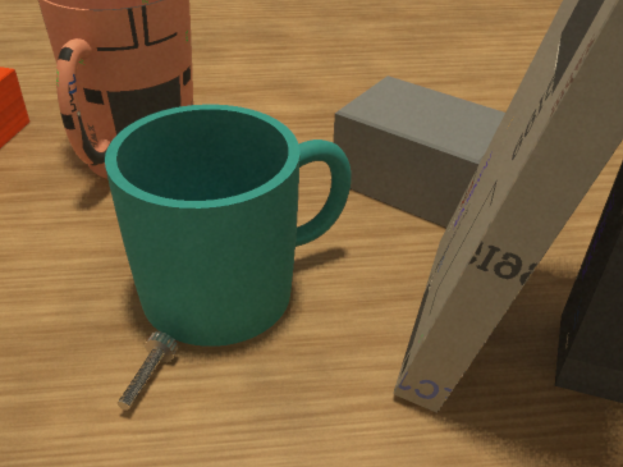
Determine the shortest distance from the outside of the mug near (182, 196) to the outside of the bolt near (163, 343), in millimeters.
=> 8 millimeters
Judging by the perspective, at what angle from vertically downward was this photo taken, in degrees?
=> 52 deg
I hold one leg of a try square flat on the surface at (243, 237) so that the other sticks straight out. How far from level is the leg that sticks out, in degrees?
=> 1 deg
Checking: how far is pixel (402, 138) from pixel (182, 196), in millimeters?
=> 123 millimeters
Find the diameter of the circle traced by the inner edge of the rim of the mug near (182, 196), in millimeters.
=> 73 millimeters
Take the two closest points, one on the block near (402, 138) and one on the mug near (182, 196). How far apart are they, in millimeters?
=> 50 millimeters
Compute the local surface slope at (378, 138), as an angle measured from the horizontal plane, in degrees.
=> 90 deg
